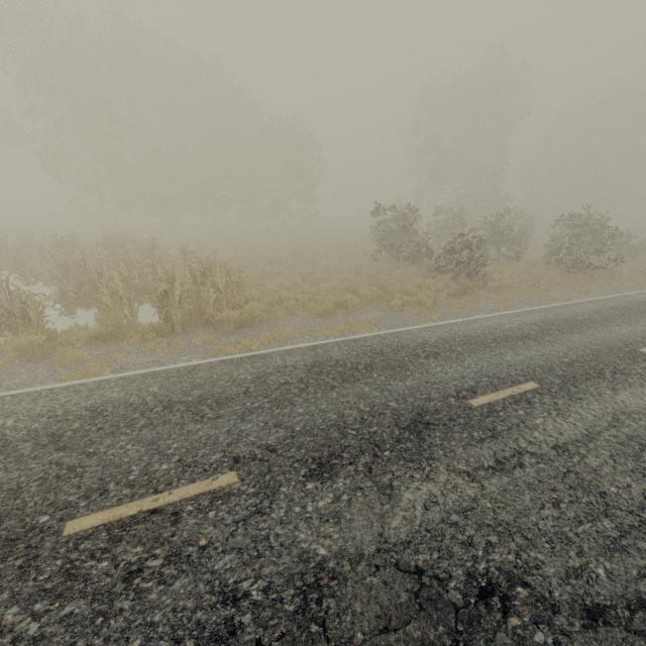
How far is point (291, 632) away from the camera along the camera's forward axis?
2.64m

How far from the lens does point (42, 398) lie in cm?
566

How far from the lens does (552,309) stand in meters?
11.5

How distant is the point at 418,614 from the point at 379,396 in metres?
3.29

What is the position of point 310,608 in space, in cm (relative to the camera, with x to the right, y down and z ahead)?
(-11, 247, 280)

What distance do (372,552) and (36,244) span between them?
65.7 feet

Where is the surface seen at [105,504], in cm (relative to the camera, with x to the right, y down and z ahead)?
(-246, 205, 365)

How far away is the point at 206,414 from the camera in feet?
17.2

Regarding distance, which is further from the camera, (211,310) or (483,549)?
(211,310)

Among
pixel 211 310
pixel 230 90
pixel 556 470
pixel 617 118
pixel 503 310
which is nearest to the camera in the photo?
pixel 556 470

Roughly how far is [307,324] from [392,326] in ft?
8.56

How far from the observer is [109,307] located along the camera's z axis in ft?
29.1

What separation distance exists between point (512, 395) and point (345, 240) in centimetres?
2374

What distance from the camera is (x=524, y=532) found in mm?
3523

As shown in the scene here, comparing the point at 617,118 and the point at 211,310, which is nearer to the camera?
the point at 211,310

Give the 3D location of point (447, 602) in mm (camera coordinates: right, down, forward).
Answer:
(1116, 2498, 2891)

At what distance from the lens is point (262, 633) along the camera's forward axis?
2.63 m

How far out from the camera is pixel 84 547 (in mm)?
3197

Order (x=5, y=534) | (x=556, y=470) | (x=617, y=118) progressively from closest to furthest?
1. (x=5, y=534)
2. (x=556, y=470)
3. (x=617, y=118)
